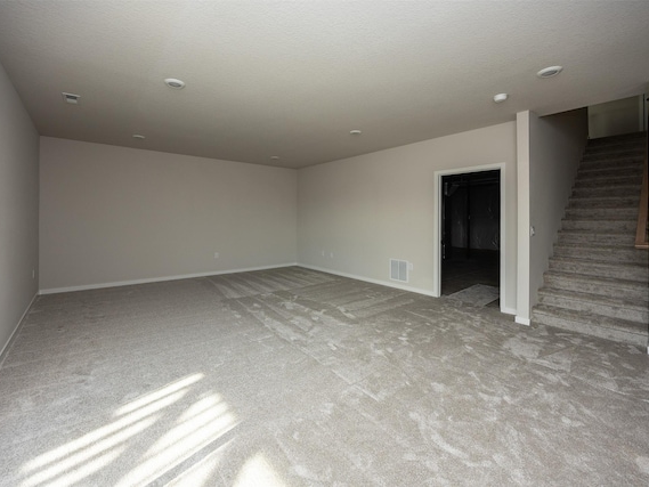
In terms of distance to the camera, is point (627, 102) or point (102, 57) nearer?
point (102, 57)

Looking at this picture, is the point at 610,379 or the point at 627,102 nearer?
the point at 610,379

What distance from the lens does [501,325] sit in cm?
354

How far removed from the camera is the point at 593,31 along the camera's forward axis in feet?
6.87

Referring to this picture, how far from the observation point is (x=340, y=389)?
2.22 meters

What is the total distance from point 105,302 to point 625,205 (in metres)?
7.28

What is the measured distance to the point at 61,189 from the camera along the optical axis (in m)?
4.97

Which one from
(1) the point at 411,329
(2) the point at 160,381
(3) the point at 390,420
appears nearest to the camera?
(3) the point at 390,420

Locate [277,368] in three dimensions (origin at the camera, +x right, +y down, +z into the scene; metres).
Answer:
(-0.39, 1.03, 2.53)

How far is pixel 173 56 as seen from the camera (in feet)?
7.85

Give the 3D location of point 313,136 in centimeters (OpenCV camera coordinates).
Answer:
(-17, -163, 467)

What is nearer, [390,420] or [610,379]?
[390,420]

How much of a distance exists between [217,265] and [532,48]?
6.16 meters

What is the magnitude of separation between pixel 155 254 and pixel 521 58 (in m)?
6.17

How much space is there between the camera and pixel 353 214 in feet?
20.7

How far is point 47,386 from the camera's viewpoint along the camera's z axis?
2.25m

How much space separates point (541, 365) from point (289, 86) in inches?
131

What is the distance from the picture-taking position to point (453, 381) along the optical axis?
2.33 m

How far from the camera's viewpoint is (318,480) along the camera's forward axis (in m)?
1.44

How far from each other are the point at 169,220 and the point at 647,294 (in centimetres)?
711

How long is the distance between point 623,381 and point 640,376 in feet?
0.68

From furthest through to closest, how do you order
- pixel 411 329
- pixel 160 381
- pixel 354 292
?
pixel 354 292, pixel 411 329, pixel 160 381

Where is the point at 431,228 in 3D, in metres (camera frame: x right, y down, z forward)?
(1.70, -0.24, 4.88)
